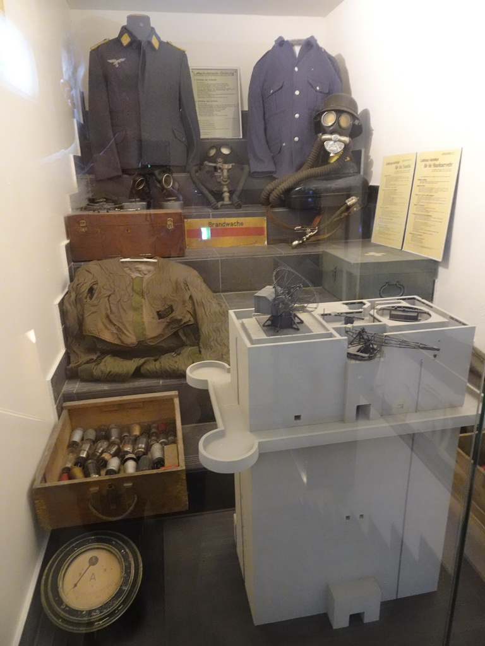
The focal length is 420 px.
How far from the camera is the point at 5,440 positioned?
938 millimetres

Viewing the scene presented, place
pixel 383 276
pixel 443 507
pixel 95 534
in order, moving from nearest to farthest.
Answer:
pixel 443 507 → pixel 95 534 → pixel 383 276

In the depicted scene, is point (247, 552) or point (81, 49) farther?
point (81, 49)

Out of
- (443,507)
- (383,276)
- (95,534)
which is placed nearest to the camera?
(443,507)

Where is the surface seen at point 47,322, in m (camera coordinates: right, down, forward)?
(-0.62, 0.00, 1.31)

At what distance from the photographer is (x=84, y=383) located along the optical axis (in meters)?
1.49

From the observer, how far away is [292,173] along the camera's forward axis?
143 centimetres

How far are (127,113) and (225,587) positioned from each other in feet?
4.64

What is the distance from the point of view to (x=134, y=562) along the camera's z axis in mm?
1082

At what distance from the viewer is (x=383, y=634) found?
937 mm

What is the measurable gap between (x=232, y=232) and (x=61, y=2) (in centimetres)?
78

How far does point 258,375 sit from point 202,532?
0.70 m

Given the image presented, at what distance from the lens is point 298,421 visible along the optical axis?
85 cm

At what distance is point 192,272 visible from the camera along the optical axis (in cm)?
155

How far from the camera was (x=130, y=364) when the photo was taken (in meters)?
1.52

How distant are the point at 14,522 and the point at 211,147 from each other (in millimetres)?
1192

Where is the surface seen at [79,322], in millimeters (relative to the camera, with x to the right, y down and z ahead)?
(-590, -3, 1505)

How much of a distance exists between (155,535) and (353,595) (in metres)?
0.57

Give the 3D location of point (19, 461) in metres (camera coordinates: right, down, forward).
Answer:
(-0.55, 0.34, 1.02)

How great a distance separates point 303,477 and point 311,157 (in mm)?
1084

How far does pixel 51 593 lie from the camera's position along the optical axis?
1003 millimetres
